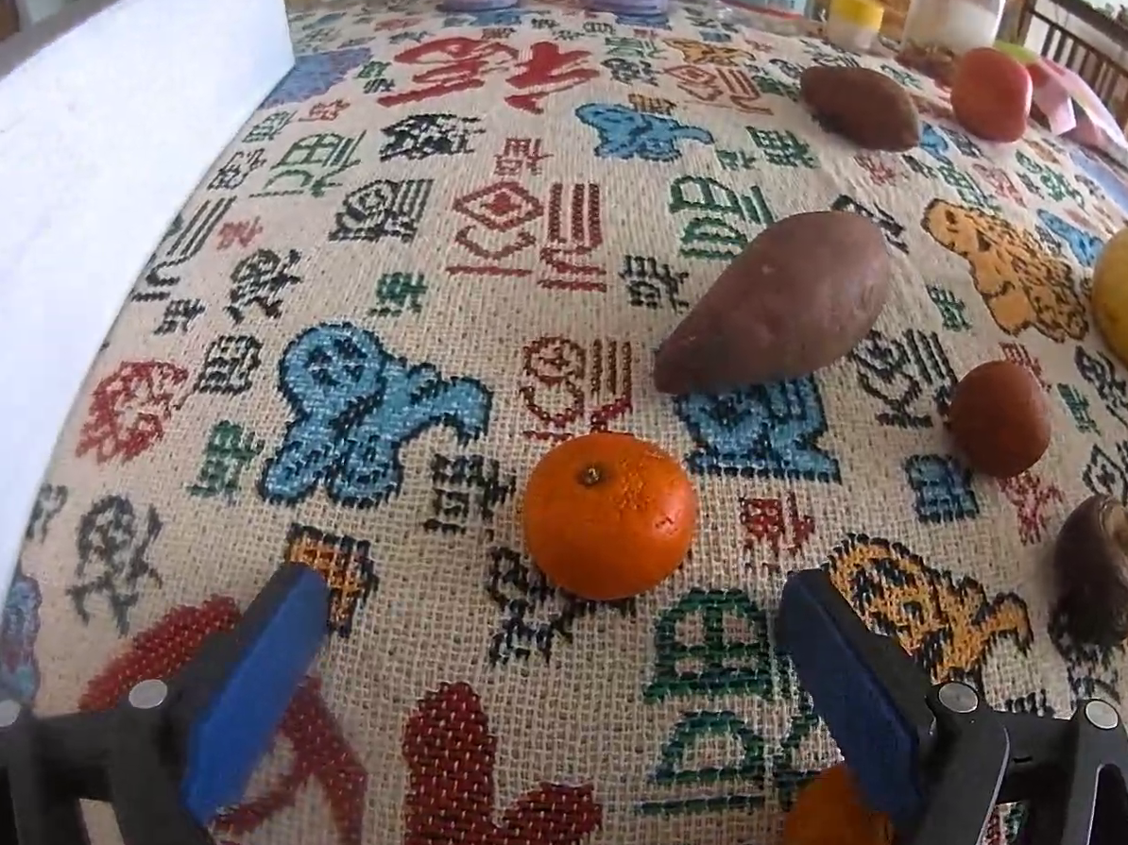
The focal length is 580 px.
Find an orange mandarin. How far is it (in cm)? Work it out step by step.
Pixel: (610, 515)
Endpoints: (522, 536), (696, 494)
Span in pixels = √((696 − 522)² + (536 − 494)²) = 179 px
Physical span ≈ 3.3 cm
Distance from the camera = focal length × physical span / span in pixels = 580 × 3.3 / 179 = 10.7 cm
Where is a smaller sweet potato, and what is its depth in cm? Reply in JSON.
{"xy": [861, 108], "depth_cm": 22.9}
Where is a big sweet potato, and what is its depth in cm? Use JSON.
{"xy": [785, 301], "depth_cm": 12.7}
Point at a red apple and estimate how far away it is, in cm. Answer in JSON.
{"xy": [990, 93], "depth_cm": 25.3}
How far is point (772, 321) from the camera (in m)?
0.127
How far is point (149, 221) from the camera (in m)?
0.182
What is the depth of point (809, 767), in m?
0.092
